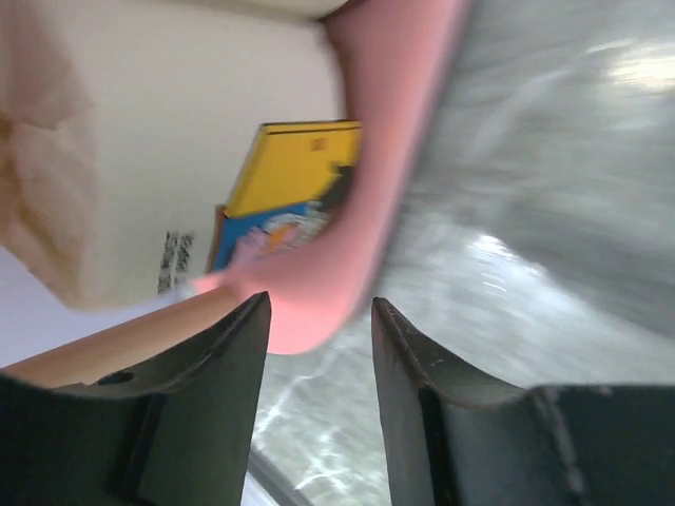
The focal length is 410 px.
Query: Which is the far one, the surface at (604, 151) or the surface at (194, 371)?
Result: the surface at (604, 151)
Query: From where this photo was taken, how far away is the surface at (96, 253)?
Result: 0.114 metres
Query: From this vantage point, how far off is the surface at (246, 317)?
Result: 0.117 metres
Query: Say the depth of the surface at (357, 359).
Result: 0.261 metres
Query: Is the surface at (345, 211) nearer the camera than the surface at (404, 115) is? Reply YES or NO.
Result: NO
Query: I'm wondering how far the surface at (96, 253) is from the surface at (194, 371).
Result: 0.056 metres
